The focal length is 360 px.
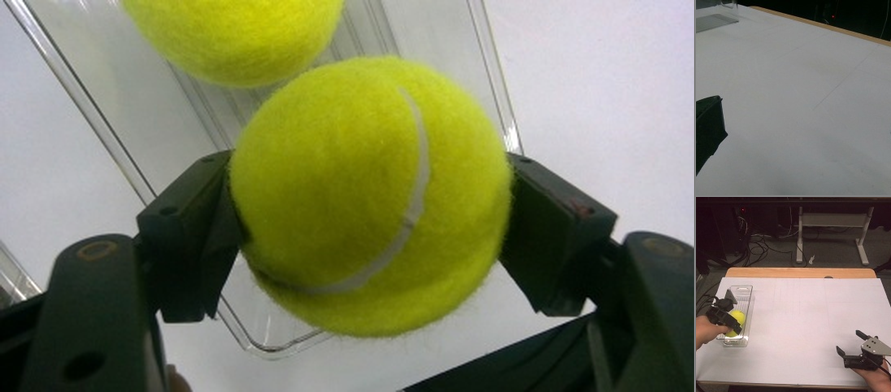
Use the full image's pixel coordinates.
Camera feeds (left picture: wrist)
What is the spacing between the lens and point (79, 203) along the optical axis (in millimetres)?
180

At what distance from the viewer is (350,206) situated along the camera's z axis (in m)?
0.077

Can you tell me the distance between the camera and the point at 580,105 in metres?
0.211

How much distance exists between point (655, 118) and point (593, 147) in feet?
0.154

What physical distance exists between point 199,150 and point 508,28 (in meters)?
0.184

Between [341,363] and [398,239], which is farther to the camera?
[341,363]

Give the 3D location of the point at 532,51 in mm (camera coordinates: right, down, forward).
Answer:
(107, -84, 203)

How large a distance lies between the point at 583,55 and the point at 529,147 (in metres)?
0.065

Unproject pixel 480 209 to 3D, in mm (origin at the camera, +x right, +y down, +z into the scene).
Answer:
(30, 3, 81)

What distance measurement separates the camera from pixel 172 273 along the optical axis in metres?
0.075

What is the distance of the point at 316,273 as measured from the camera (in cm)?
8.4

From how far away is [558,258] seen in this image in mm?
76

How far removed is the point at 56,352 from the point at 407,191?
6.4 cm

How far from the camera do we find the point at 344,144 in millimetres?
75

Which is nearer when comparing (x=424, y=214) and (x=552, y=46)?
(x=424, y=214)

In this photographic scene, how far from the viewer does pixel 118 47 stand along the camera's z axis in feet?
0.570
